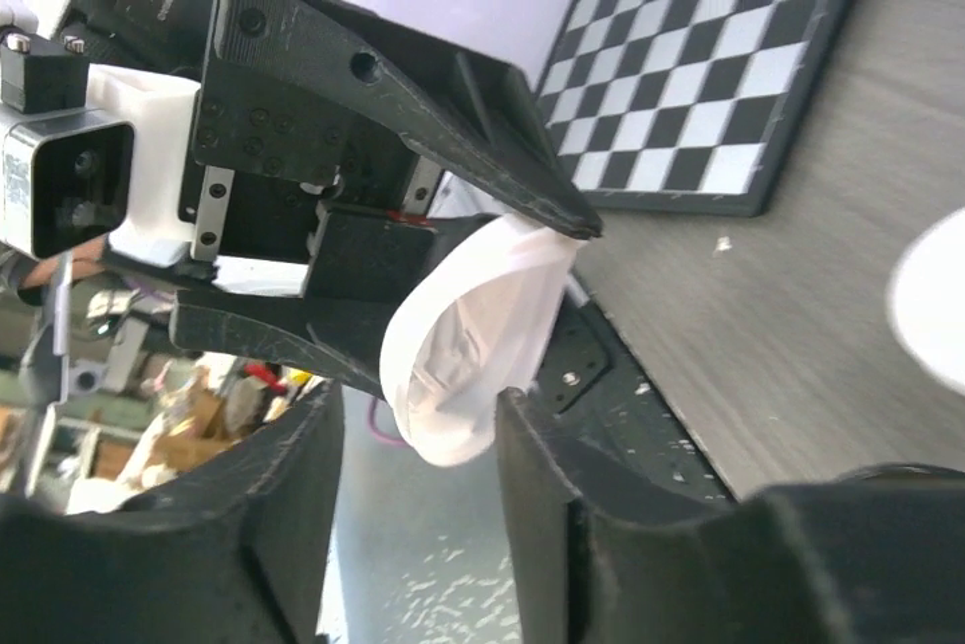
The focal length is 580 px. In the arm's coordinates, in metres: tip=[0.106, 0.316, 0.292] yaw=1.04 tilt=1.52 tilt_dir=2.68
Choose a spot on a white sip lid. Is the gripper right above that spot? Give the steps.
White sip lid: at (473, 318)
Going straight down, the gripper lands at: (875, 555)
Gap right in the picture ~ 0.004 m
Gap up in the picture ~ 0.031 m
Picture right, in the arm's axes = (cos(yaw), sin(yaw)) = (cos(1.04), sin(1.04)) = (0.506, 0.862)
Picture up, in the arm's axes = (-sin(yaw), cos(yaw)) = (-0.862, 0.506)
Move = gap right * picture right + gap up * picture up = 0.004 * (0.506, 0.862) + 0.031 * (-0.862, 0.506) = (-0.025, 0.019) m
New position = tip + move = (0.106, 0.316) + (-0.025, 0.019) = (0.081, 0.335) m
Length of the move = sqrt((-0.025)**2 + 0.019**2) = 0.031 m
Lined up (within 0.02 m)? 0.031 >= 0.02, so no
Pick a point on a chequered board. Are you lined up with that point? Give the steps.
Chequered board: at (680, 79)
Going straight down, the gripper lands at: (875, 555)
Gap right in the picture ~ 0.015 m (as if seen from straight overhead; perspective puts the point's pixel left of the landing spot)
Gap up in the picture ~ 0.360 m
Picture right, in the arm's axes = (cos(yaw), sin(yaw)) = (cos(1.04), sin(1.04)) = (0.506, 0.862)
Picture up, in the arm's axes = (-sin(yaw), cos(yaw)) = (-0.862, 0.506)
Move = gap right * picture right + gap up * picture up = 0.015 * (0.506, 0.862) + 0.360 * (-0.862, 0.506) = (-0.303, 0.195) m
New position = tip + move = (0.106, 0.316) + (-0.303, 0.195) = (-0.197, 0.511) m
Length of the move = sqrt((-0.303)**2 + 0.195**2) = 0.360 m
Lined up (within 0.02 m)? 0.360 >= 0.02, so no
